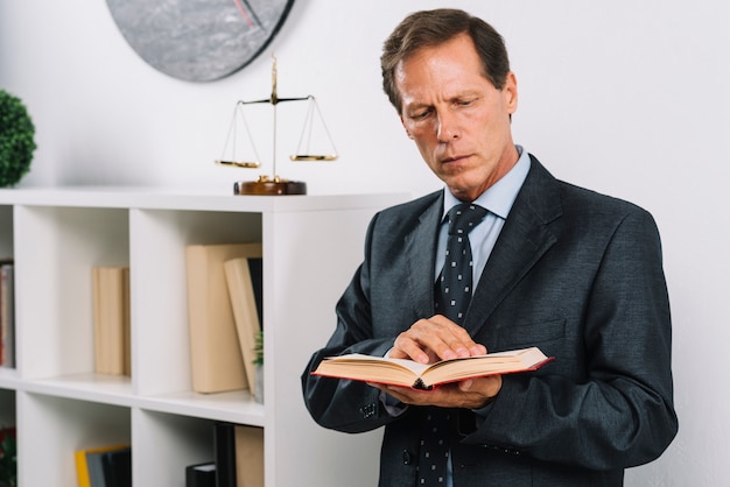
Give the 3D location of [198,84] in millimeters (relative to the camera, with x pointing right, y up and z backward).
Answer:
(-430, 412, -2789)

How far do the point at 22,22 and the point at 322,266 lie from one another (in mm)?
1518

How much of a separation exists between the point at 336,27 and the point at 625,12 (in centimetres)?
73

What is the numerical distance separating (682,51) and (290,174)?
102cm

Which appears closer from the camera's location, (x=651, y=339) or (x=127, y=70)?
(x=651, y=339)

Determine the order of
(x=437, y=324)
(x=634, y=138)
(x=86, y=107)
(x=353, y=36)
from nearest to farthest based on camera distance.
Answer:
1. (x=437, y=324)
2. (x=634, y=138)
3. (x=353, y=36)
4. (x=86, y=107)

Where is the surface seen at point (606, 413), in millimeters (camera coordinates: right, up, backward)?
(348, -244, -1553)

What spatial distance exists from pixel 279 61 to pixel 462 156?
1.04 meters

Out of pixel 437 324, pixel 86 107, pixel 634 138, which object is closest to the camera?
pixel 437 324

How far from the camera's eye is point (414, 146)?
7.99ft

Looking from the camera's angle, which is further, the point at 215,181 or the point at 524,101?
the point at 215,181

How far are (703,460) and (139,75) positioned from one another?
1761 mm

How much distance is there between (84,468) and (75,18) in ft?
4.19

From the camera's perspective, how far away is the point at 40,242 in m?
2.64

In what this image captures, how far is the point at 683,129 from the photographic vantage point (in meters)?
2.04

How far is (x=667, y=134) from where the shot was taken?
2.06m

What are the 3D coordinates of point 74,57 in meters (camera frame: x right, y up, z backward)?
(-0.83, 0.53, -3.08)

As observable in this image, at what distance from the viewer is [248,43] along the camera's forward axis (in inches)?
105

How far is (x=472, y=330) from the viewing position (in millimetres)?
1706

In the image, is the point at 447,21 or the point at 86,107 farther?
the point at 86,107

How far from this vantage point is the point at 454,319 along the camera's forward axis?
1.77 m

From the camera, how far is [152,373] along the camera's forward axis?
240 centimetres

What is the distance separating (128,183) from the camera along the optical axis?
9.75 feet
